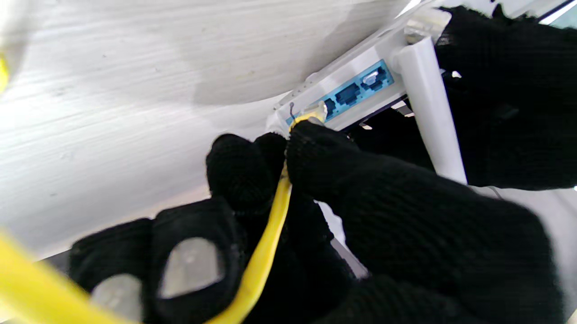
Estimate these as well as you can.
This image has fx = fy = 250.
**Does point (175, 101) or point (89, 186) sit farther from the camera?
A) point (89, 186) B) point (175, 101)**
A)

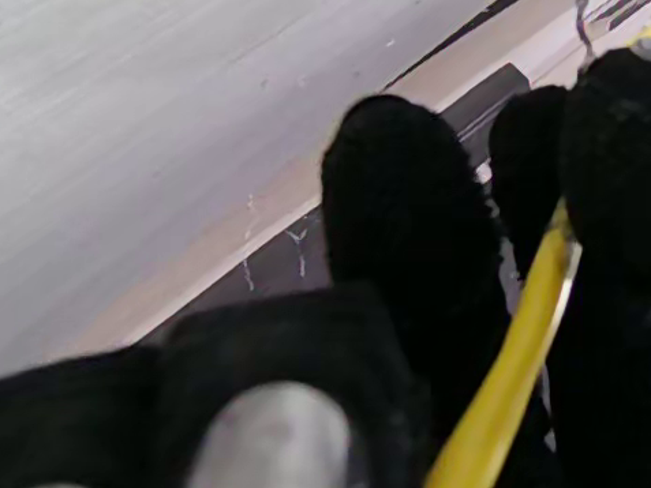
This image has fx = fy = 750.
**Does point (107, 321) or point (112, 247) sit farther from the camera?
A) point (112, 247) B) point (107, 321)**
B)

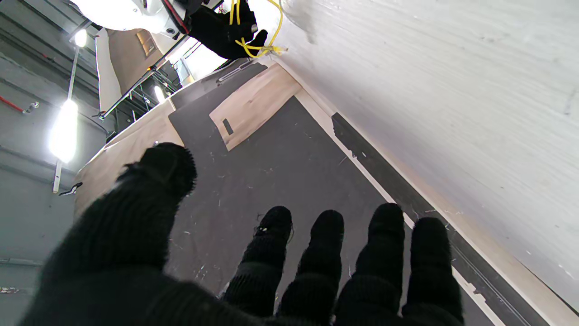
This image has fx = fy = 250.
**Does point (363, 196) or point (344, 80) sit farther from the camera?
A) point (363, 196) B) point (344, 80)**
A)

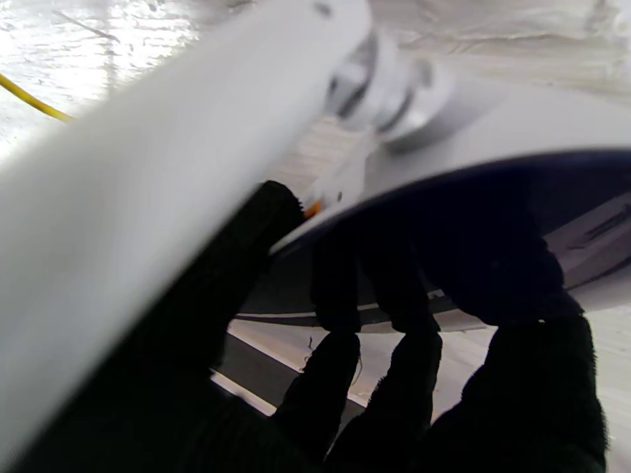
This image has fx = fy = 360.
**Does point (79, 92) or point (99, 31) sit farther from the camera?
A) point (99, 31) B) point (79, 92)**
B)

